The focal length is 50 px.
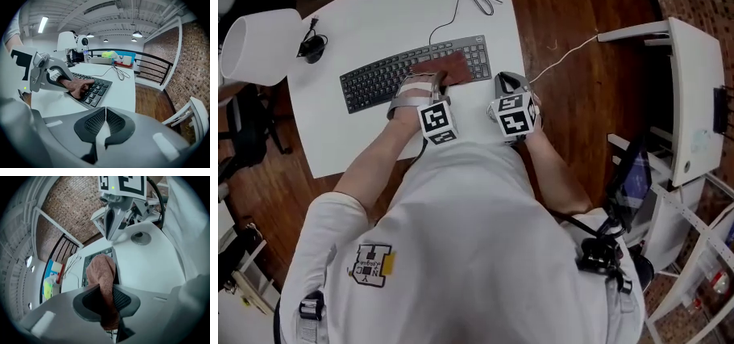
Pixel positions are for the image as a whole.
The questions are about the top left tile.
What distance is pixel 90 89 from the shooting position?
0.161 meters

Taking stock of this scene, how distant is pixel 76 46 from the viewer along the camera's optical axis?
1.263 ft

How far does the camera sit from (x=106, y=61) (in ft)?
1.654

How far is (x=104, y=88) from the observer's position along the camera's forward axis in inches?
6.52

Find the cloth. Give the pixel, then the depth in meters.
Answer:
[77,87], 0.114 meters

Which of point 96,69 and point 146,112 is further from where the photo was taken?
point 146,112

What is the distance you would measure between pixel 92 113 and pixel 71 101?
0.116 metres

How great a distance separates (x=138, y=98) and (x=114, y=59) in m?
1.142

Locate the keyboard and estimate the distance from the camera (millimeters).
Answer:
(97,90), 158 millimeters

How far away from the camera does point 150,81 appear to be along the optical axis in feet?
4.996

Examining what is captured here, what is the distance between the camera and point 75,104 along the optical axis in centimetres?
13.3

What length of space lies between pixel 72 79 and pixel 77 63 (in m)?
0.536

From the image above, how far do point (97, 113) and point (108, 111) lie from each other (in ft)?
0.094

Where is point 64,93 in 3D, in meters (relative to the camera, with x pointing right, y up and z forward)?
(-0.168, -0.044, 0.166)

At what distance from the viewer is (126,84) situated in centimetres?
21.6

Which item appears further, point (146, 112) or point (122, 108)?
point (146, 112)

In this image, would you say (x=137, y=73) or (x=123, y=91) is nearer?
(x=123, y=91)

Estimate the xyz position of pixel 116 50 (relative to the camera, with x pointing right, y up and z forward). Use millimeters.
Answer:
(360, 1020, 1340)

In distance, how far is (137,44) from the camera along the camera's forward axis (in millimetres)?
3322
